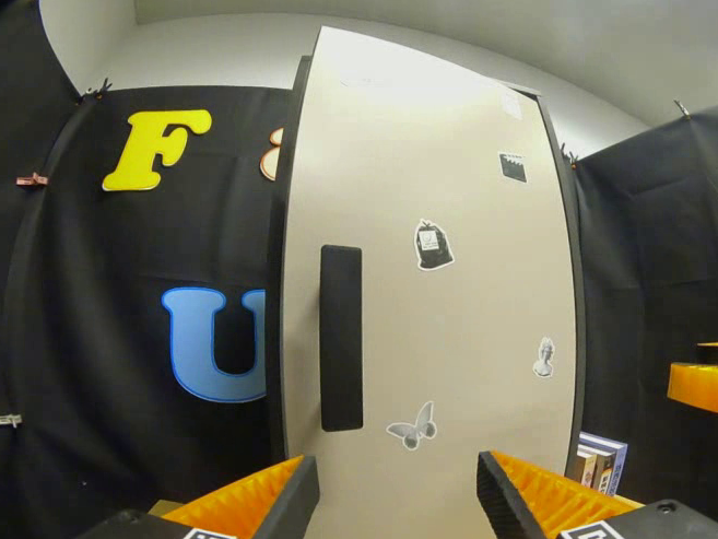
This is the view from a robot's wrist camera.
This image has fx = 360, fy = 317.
**What's the depth of point column 566, row 139 in this frame? No need to be exact.**
113 centimeters

**What's the depth of point column 568, row 280 in this frame? No need to be exact.**
36 centimeters

**What's the depth of point column 246, row 518 in this frame? No need to be exact.**
8 centimeters

**What's the depth of point column 679, row 342 in this frame? No need to be exact.**
73 centimeters

**What's the depth of point column 618, row 343 in this frame? No need to be exact.**
94 centimeters

**What's the depth of point column 221, row 394 in this frame? No need to be exact.**
72 centimeters

